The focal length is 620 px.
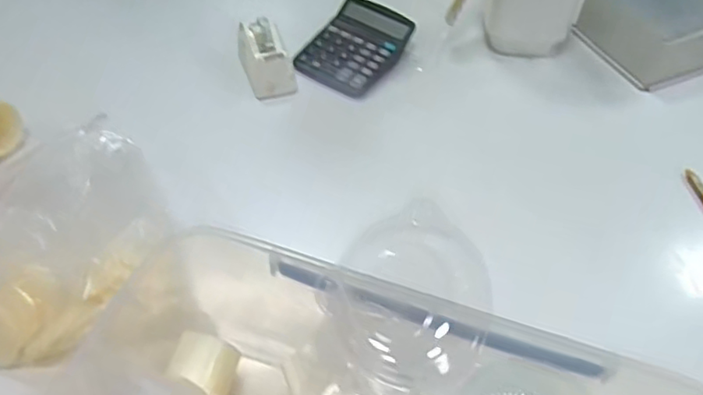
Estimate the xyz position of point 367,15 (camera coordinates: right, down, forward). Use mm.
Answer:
(22, -256, 861)

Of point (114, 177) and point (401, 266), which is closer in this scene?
point (401, 266)

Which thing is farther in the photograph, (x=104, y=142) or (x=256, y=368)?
(x=104, y=142)

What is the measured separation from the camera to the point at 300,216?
839 mm

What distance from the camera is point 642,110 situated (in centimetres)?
83.7

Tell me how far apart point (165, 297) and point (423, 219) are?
0.874 feet

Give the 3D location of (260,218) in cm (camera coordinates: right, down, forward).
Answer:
(-11.9, 2.8, 81.3)

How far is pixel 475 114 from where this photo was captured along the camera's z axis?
0.84 meters

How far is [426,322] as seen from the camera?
433 millimetres

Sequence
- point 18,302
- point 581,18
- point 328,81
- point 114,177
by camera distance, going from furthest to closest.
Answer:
point 581,18, point 328,81, point 114,177, point 18,302

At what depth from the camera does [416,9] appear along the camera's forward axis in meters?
0.97

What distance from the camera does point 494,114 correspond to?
0.84 m

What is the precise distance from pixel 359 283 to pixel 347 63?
45.8cm

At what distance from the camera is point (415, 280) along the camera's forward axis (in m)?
0.42

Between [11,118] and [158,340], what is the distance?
0.34m

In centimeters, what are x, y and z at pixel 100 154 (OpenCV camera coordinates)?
(-26.3, -4.5, 64.9)

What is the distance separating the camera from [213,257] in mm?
574

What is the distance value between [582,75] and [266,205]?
0.48m

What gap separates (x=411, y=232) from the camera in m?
0.41

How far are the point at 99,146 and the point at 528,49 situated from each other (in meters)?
0.58

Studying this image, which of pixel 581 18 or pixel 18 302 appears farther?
pixel 581 18

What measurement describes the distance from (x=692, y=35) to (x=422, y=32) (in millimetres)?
364

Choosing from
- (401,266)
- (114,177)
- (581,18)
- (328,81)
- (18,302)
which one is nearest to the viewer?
(401,266)
